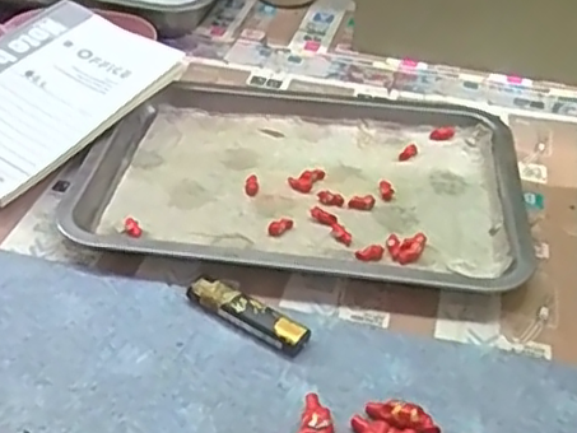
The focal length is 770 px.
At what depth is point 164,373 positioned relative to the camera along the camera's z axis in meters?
0.43

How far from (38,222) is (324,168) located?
21.1cm

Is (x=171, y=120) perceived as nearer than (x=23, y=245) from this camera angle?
No

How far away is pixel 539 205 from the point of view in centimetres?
56.4

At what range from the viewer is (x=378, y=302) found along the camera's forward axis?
1.588 ft

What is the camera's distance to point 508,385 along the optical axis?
1.440 feet

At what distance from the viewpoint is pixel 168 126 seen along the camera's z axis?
62.0 centimetres

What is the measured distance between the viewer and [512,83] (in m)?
0.70

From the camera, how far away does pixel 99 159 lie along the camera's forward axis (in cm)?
56.2

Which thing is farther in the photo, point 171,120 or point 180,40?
point 180,40

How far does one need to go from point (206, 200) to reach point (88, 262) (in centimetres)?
10.1

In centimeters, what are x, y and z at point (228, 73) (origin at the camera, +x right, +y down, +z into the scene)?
(-5.4, -13.0, 69.5)

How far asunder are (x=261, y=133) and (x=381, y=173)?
0.10 meters

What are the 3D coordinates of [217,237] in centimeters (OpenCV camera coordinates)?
(-4.8, 1.4, 52.1)

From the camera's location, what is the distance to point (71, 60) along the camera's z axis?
2.021 feet

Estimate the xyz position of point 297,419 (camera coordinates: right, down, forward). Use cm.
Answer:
(0.5, 10.8, 40.9)

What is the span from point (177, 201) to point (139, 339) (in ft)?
0.42

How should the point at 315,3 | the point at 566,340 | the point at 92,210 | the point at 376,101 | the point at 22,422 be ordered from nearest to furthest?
the point at 22,422, the point at 566,340, the point at 92,210, the point at 376,101, the point at 315,3

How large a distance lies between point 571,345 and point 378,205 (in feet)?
0.53

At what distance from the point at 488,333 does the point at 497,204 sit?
0.394ft

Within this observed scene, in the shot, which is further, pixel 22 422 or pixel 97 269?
pixel 97 269

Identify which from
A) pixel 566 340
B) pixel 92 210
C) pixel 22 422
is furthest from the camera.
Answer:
pixel 92 210

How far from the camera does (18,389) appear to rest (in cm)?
41.9
